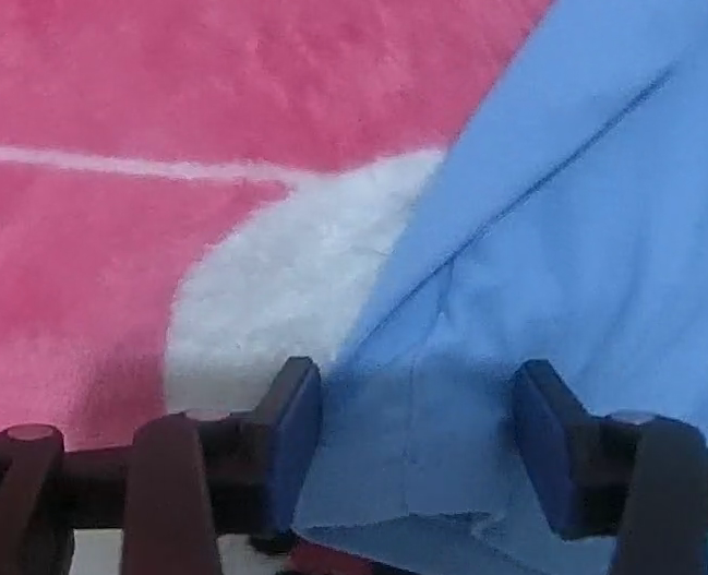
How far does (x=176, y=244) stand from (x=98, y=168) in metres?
0.023

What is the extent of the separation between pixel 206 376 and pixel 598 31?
0.338 feet

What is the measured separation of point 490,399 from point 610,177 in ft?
0.166

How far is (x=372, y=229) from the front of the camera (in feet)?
0.532

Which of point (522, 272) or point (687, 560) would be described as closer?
point (687, 560)

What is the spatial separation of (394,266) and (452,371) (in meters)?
0.024

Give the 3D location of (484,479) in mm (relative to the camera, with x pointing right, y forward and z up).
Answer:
(25, 157, -38)

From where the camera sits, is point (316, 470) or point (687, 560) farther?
point (316, 470)

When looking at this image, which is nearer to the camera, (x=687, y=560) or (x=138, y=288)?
(x=687, y=560)

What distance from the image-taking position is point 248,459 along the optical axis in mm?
103

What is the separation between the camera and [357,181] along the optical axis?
162 mm

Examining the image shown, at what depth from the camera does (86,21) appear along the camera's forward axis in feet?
0.523

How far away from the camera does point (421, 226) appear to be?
0.152 metres

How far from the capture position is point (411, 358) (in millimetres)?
158

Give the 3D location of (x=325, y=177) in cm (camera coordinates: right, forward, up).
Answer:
(-0.6, 16.2, 2.2)

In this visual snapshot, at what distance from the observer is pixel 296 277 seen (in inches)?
6.39

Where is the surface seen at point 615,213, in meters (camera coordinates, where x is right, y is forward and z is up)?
(0.052, 0.158, 0.014)

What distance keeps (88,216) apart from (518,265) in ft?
0.286

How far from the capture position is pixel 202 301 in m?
0.162

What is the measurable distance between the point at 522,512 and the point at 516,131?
0.077 metres

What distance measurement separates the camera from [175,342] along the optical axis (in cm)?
16.3
